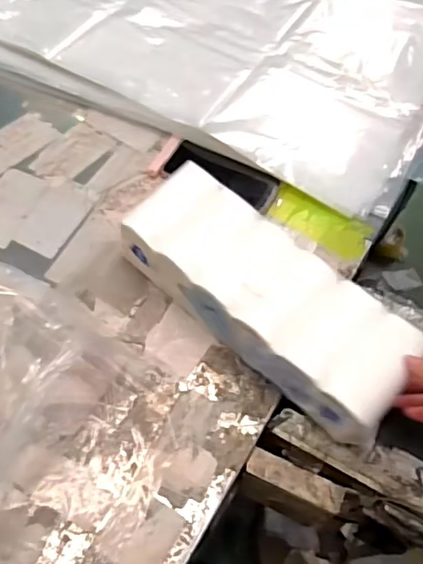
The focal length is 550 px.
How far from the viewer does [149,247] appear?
2.176ft

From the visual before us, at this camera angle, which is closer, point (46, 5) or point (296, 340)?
point (296, 340)

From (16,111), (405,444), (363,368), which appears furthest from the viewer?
(16,111)

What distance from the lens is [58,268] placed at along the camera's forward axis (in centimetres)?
73.6

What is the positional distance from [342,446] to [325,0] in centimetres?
75.9

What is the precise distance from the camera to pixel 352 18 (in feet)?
3.290

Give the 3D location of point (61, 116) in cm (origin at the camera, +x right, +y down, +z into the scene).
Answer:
(-23.6, -25.6, 86.9)

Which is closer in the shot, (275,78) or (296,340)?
(296,340)

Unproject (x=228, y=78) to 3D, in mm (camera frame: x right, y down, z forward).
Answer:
(24, -313, 888)

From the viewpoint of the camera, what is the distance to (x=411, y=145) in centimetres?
87.6

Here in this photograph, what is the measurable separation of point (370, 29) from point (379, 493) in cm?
77.6

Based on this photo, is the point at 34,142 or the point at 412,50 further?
the point at 412,50

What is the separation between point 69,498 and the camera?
1.920 ft

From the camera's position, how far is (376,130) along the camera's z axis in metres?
0.884

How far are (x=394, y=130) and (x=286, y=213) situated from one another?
0.761 feet

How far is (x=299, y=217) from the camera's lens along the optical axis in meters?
0.797

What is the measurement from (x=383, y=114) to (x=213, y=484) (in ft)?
2.048

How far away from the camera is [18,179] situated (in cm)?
80.7

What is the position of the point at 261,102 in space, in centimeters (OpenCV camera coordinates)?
(7.4, -27.0, 87.4)

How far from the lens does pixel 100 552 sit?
0.559m

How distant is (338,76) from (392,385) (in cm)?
54.9

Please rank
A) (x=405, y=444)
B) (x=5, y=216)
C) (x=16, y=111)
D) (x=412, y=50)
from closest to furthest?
(x=405, y=444)
(x=5, y=216)
(x=16, y=111)
(x=412, y=50)

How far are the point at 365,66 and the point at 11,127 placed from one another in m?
0.586
